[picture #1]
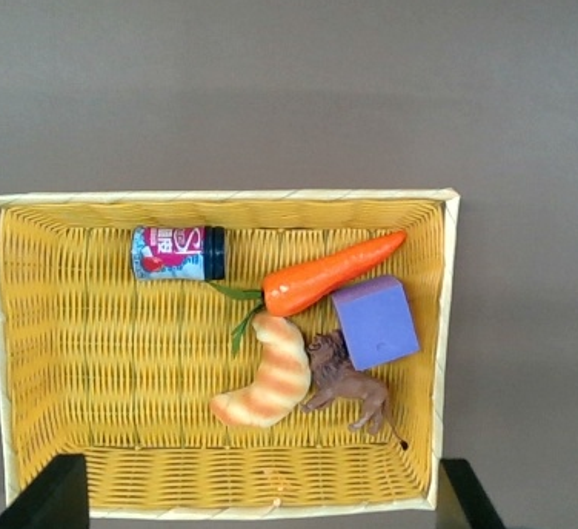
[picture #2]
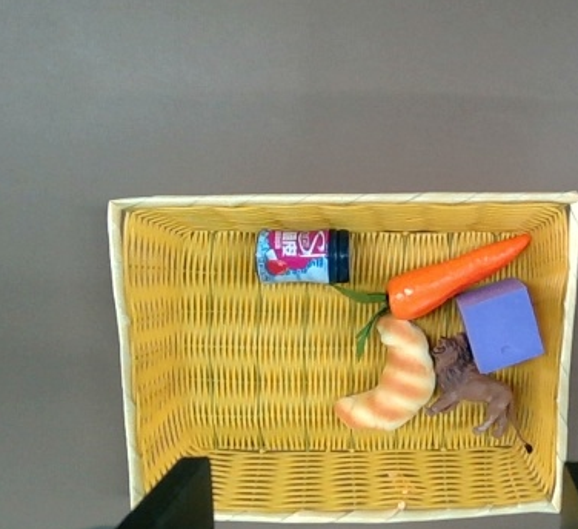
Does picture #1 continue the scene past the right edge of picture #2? yes
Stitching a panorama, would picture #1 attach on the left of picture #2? no
